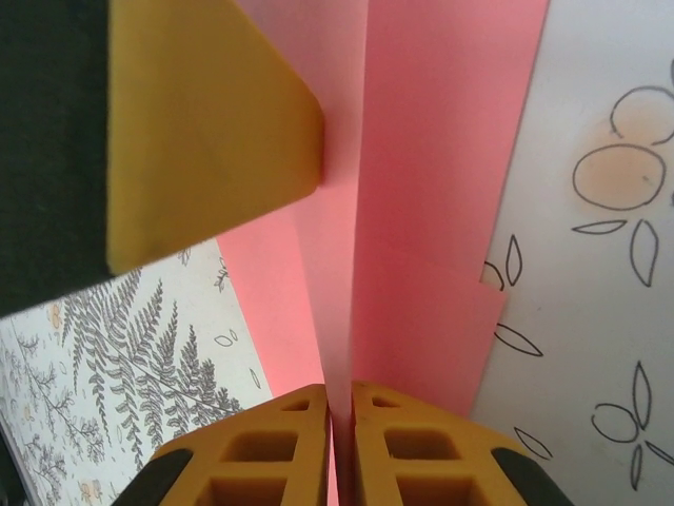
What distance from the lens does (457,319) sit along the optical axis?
0.283 ft

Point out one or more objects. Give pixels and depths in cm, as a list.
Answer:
- paper (442,210): 8.7 cm

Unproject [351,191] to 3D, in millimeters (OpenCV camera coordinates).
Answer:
(3, -15, 100)

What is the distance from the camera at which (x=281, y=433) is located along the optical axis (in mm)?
71

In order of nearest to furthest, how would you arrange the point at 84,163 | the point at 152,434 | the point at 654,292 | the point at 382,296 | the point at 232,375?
the point at 84,163 → the point at 654,292 → the point at 382,296 → the point at 232,375 → the point at 152,434

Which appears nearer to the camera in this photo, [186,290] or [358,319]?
[358,319]

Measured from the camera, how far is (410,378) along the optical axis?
0.306 ft

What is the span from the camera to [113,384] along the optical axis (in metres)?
0.19

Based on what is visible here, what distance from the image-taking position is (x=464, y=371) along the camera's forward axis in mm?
86

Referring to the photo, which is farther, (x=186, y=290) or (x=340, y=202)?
(x=186, y=290)

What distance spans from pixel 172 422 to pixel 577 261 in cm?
15.3

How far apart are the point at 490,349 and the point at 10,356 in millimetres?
346

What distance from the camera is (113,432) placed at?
195mm

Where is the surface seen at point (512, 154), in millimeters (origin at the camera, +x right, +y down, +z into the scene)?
(33, -19, 79)

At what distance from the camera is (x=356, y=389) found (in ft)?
0.28

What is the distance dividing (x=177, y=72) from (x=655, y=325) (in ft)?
0.26

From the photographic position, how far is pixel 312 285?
0.11m
